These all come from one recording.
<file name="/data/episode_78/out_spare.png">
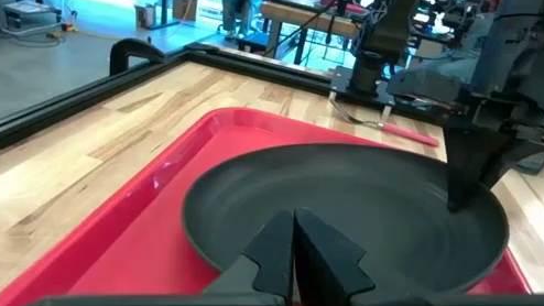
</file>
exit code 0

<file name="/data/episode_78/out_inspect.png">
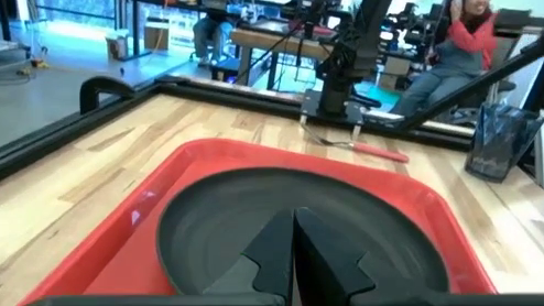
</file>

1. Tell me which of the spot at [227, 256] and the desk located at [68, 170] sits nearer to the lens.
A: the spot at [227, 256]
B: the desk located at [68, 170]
A
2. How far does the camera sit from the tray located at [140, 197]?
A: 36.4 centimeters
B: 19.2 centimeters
A
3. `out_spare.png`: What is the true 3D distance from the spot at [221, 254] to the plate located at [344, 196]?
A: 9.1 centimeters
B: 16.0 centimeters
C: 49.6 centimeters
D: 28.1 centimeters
B
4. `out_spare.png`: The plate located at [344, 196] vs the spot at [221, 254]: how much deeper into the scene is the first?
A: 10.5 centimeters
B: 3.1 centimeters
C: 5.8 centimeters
A
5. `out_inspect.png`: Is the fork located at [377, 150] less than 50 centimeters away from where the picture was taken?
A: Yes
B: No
B
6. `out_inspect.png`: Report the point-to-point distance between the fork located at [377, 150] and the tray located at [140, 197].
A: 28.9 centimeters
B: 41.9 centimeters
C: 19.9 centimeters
B
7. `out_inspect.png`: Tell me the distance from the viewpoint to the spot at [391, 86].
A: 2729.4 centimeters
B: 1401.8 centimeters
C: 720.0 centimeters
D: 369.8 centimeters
D
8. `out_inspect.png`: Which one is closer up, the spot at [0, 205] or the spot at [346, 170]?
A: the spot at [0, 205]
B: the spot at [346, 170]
A
